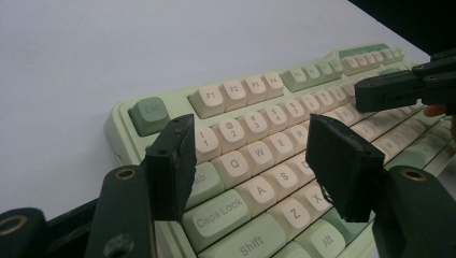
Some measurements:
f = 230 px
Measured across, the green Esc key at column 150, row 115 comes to 0.019 m.
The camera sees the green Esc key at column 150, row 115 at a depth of 0.124 m.
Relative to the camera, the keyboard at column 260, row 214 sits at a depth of 0.119 m.
